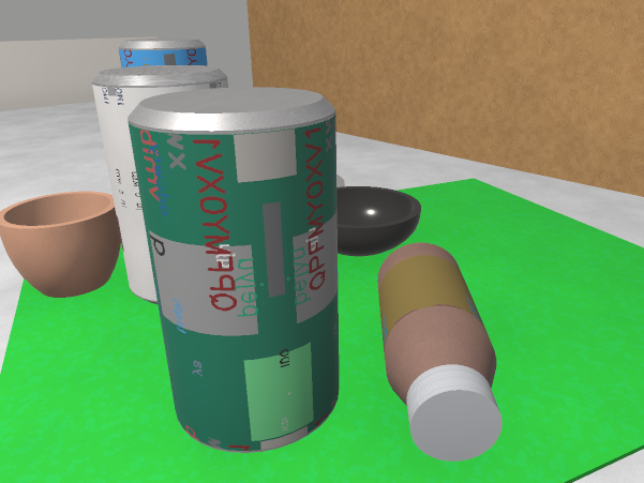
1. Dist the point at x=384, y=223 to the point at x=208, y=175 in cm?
About 18.0 cm.
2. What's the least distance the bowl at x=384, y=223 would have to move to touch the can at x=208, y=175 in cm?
About 8.4 cm.
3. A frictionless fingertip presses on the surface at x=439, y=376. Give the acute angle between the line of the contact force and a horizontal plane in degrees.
About 70°.
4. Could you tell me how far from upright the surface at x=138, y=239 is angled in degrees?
About 0°.
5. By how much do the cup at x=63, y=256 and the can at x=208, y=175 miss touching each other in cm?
About 9.9 cm.
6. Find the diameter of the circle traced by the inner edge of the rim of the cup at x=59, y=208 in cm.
About 5.4 cm.
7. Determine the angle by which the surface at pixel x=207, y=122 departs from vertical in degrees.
About 45°.
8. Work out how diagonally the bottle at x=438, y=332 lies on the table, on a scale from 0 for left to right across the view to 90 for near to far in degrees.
About 87°.
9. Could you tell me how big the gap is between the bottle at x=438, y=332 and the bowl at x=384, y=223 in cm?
About 4.8 cm.
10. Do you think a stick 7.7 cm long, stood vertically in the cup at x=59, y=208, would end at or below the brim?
No.
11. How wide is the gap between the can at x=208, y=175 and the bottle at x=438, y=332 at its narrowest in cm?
About 1.8 cm.
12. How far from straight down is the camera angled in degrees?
About 66°.
